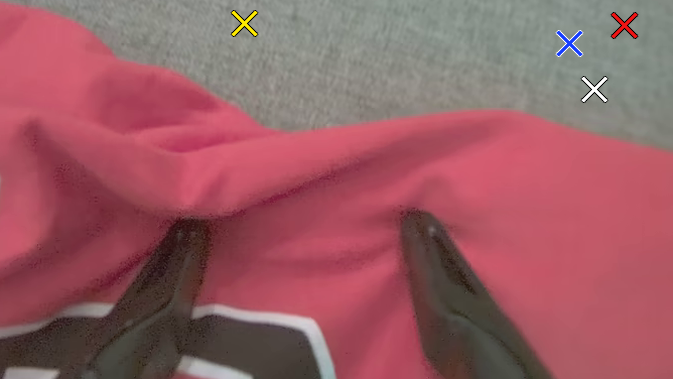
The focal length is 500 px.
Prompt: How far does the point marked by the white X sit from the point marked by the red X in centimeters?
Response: 1.9 cm

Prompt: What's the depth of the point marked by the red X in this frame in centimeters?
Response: 11.9 cm

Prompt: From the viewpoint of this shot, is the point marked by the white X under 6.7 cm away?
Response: nope

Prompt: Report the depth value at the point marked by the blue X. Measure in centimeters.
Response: 11.7 cm

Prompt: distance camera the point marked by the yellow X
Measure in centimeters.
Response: 11.7 cm

